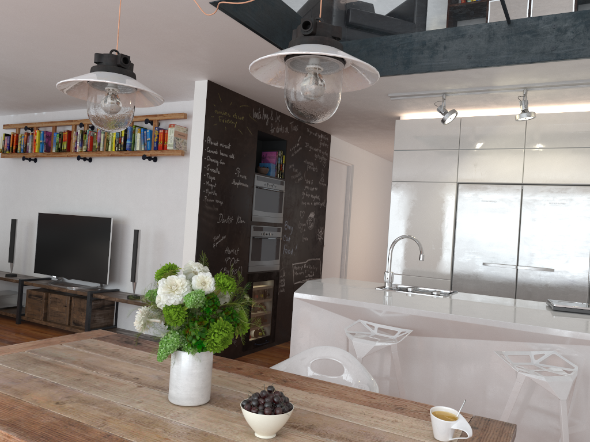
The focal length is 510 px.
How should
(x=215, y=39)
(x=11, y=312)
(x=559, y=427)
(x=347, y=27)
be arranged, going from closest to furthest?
(x=559, y=427)
(x=215, y=39)
(x=347, y=27)
(x=11, y=312)

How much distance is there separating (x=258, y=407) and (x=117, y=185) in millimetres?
4718

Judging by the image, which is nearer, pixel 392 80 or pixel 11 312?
pixel 392 80

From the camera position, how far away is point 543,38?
3.36m

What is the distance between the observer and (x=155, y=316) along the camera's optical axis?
5.27ft

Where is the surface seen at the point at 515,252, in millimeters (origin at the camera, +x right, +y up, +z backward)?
(1954, -278, -4518)

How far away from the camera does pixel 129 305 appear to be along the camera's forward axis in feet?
17.8

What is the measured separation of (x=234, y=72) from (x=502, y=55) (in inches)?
78.4

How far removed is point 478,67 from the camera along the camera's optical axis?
356 cm

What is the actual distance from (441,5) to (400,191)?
6.75 ft

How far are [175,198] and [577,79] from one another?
3.67 m

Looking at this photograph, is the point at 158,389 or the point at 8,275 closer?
the point at 158,389

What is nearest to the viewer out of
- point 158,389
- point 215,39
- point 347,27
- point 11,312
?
point 158,389

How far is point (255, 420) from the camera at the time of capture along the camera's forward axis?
1.34 metres

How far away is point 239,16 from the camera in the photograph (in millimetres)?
3007

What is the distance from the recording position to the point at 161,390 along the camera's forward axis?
169 centimetres

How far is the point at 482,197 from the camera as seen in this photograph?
4674 mm

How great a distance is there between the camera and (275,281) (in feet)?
17.9

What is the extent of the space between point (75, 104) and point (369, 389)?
4.85 metres

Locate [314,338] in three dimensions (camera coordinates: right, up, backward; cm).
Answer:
(13, -77, -334)

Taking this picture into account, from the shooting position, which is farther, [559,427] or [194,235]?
[194,235]

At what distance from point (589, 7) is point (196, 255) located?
3.34 meters

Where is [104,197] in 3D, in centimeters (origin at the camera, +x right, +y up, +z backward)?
(-212, 27, -569)
